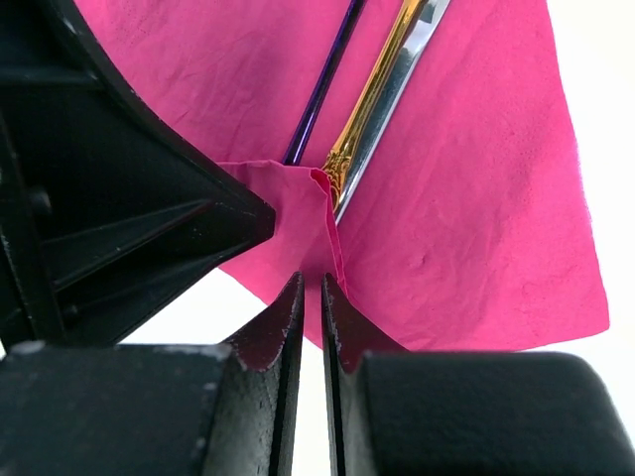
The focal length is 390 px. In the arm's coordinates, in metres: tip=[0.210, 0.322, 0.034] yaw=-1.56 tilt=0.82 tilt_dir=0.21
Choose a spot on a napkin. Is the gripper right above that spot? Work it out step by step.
Napkin: pixel (461, 248)
Going straight down, the gripper lands at: (319, 278)
Error right in the picture ≈ 0.057 m
Error up in the picture ≈ 0.013 m
Picture right, in the arm's axes = (cos(yaw), sin(yaw)) = (cos(-1.56), sin(-1.56)) = (0.011, -1.000)
Picture up, in the arm's axes = (-sin(yaw), cos(yaw)) = (1.000, 0.011)
Move = error right × picture right + error up × picture up = 0.057 × (0.011, -1.000) + 0.013 × (1.000, 0.011) = (0.014, -0.057) m
Target = tip + move = (0.210, 0.322) + (0.014, -0.057) = (0.224, 0.265) m
Distance to move = √(0.014² + (-0.057)²) = 0.059 m
Lined up (within 0.02 m)? 0.059 ≥ 0.02, so no
